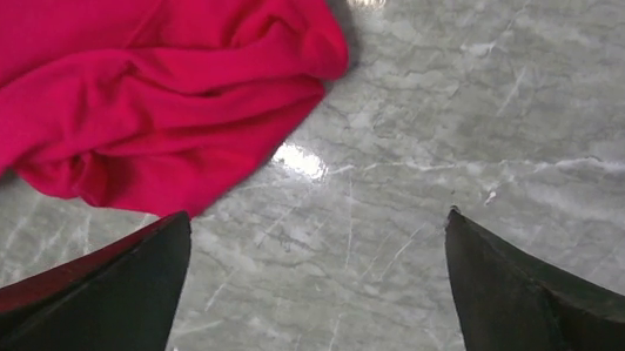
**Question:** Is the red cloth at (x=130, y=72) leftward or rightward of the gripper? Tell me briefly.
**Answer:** Relative to my fingers, the red cloth at (x=130, y=72) is on my left.

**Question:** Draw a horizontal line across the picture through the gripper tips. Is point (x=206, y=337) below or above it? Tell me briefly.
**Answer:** In the picture, point (x=206, y=337) is below the gripper tips.

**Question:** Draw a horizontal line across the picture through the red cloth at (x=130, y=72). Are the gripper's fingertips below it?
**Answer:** Yes.

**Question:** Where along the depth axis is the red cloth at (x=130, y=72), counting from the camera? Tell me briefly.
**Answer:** Seen from the camera, the red cloth at (x=130, y=72) lies at a depth of 286 mm.

